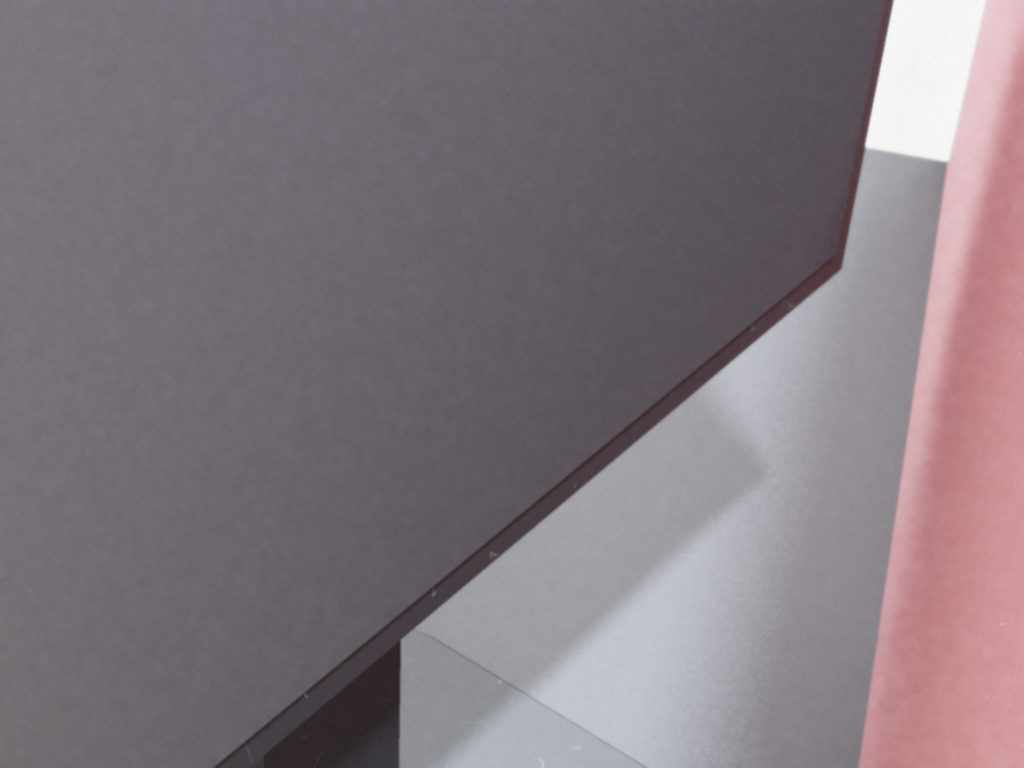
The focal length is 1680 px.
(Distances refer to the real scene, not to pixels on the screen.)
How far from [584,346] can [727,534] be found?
229 millimetres

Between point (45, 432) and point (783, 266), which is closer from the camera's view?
point (45, 432)

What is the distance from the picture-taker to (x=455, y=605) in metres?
0.637

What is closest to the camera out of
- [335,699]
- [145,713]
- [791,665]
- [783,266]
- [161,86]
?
[161,86]

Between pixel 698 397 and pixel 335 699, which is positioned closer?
pixel 335 699

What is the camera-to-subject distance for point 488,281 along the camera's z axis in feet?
1.355

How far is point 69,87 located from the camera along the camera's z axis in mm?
278

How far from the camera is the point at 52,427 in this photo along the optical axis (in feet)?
1.011

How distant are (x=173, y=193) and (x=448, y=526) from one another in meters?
0.163

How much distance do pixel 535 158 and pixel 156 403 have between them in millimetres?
123

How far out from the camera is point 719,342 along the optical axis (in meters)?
0.547

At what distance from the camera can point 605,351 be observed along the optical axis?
48.2 cm

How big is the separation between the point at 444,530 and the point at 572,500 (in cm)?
24.6

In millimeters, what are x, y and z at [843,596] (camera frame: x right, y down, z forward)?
(128, 82, 651)

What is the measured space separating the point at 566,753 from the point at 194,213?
30.8 centimetres

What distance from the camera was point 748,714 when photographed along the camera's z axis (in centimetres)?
60.0

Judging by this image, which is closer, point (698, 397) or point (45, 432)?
point (45, 432)

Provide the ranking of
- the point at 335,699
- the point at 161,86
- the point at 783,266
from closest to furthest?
the point at 161,86, the point at 335,699, the point at 783,266

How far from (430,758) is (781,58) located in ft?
0.836

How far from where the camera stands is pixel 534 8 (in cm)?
38.0

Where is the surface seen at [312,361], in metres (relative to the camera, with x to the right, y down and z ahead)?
(-0.043, -0.005, 0.366)

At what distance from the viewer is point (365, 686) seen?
468 millimetres

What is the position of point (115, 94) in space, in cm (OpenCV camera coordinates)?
(-6.8, -4.9, 28.7)
